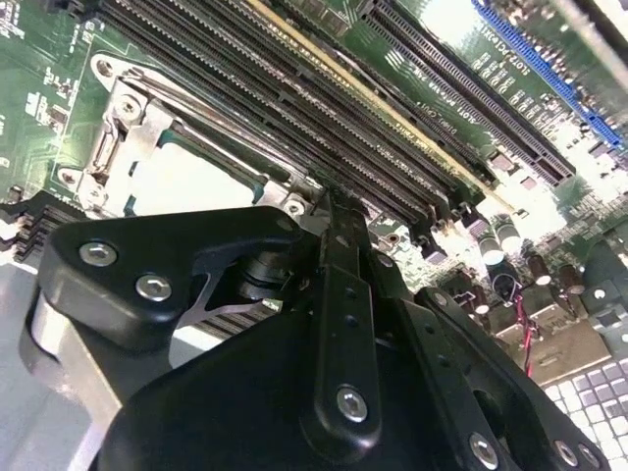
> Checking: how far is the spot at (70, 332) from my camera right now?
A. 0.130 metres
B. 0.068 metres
B
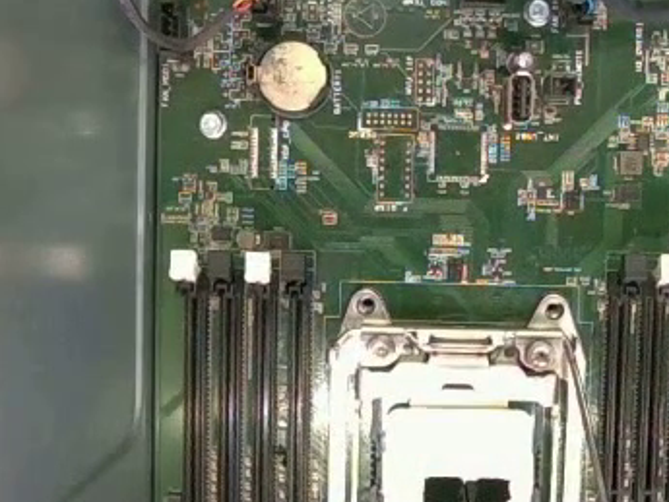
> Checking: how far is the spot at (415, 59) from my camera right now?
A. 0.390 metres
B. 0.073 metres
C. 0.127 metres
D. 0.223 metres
D
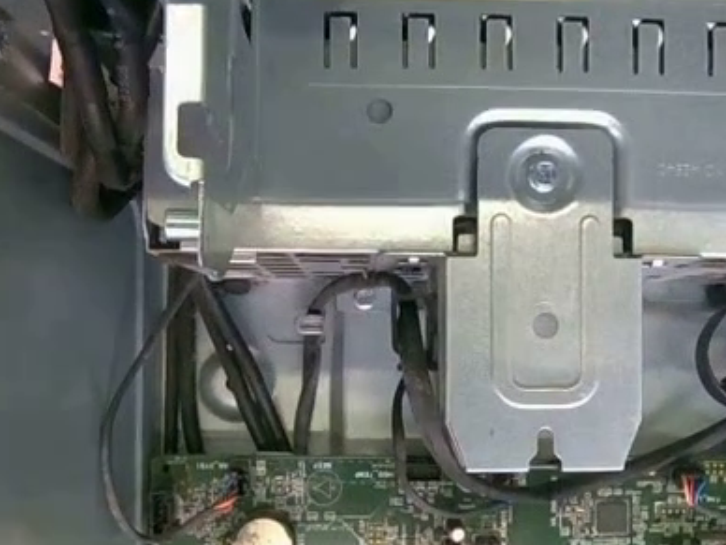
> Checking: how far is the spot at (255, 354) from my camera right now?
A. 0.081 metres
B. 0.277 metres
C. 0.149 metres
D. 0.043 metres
B
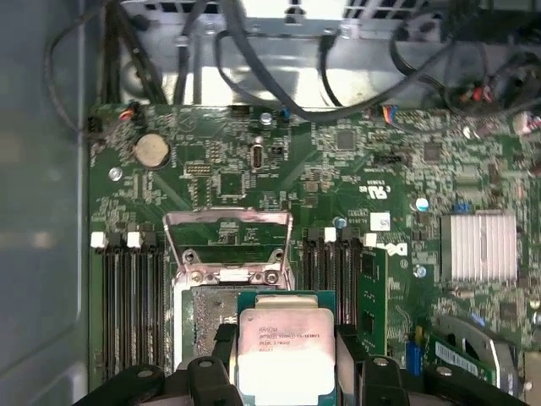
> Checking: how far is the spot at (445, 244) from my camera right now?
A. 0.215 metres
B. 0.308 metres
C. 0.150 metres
A
